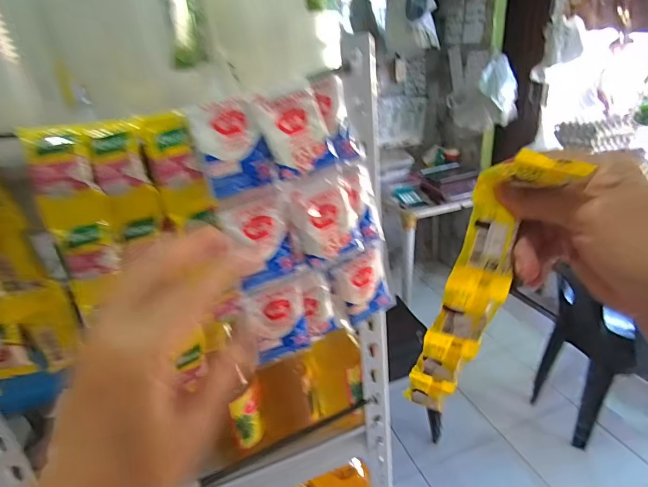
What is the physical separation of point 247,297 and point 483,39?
7.439 ft

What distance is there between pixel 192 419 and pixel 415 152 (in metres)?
2.54

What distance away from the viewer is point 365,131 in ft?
1.16

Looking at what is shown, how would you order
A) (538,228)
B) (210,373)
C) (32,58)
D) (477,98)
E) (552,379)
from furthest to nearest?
1. (477,98)
2. (552,379)
3. (32,58)
4. (538,228)
5. (210,373)

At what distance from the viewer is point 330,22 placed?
13.59 inches

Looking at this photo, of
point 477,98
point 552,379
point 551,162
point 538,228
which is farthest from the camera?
point 477,98

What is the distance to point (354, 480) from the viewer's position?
60.7 centimetres

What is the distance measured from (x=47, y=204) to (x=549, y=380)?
1.99 m

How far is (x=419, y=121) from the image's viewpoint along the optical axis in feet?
8.15

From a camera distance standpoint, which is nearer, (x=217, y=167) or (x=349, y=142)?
(x=217, y=167)

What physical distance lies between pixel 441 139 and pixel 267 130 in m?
2.44

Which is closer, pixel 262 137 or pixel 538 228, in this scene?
pixel 538 228

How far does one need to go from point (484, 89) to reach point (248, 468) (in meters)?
2.08

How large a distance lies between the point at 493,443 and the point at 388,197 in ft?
4.55

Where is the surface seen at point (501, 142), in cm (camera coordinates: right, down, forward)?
(99.4, -56.5, 221.8)

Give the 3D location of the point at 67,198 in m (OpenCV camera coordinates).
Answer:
(-0.176, -0.031, 0.271)

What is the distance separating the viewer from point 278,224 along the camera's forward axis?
326mm

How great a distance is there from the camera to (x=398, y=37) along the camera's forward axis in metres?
2.22

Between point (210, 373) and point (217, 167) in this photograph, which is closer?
point (210, 373)

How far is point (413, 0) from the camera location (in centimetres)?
193.3

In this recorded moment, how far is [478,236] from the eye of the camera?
26.1cm

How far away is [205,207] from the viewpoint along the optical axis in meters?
0.30

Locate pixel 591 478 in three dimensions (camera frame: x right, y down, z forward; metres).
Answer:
(1.000, 0.876, 1.478)
